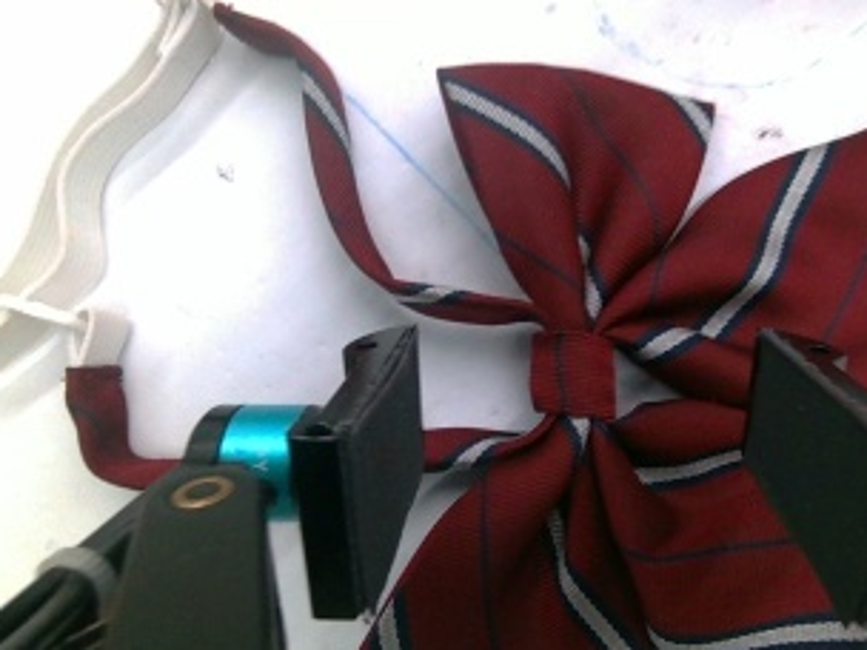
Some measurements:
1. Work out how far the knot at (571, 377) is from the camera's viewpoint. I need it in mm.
114 mm.
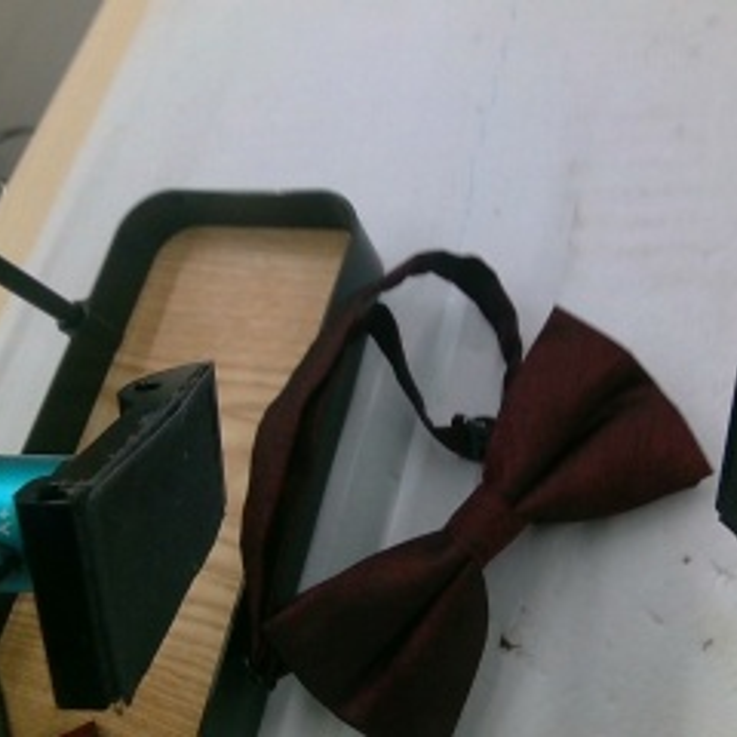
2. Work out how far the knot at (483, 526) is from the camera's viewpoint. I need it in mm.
167 mm.
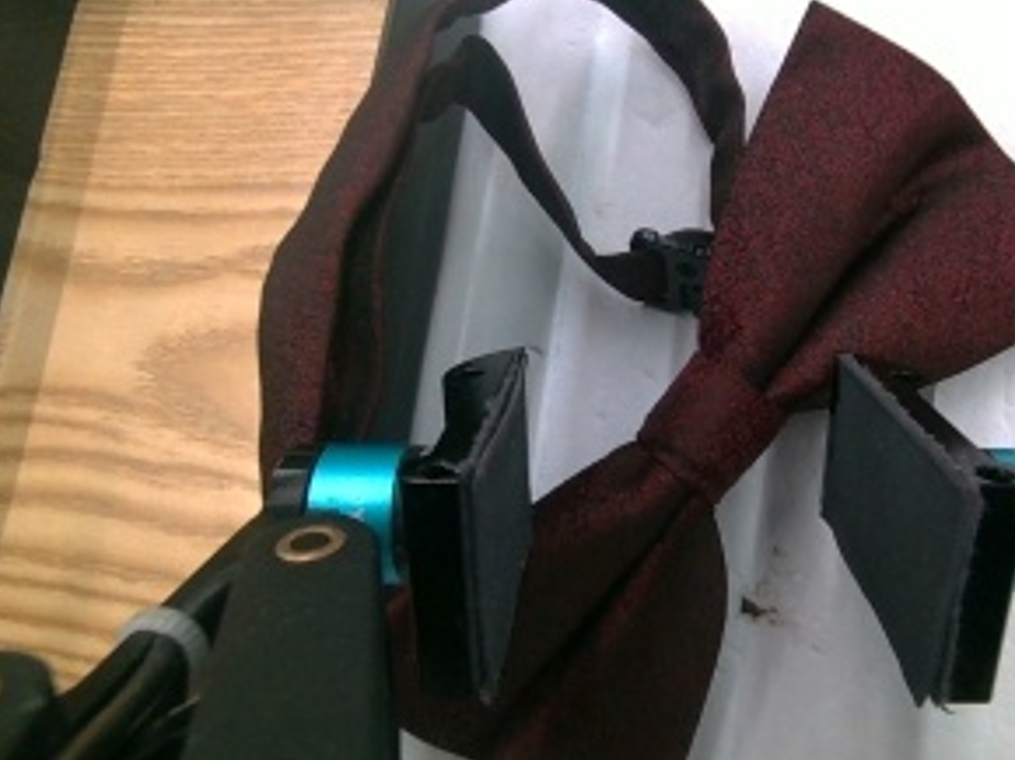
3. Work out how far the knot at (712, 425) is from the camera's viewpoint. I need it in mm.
103 mm.
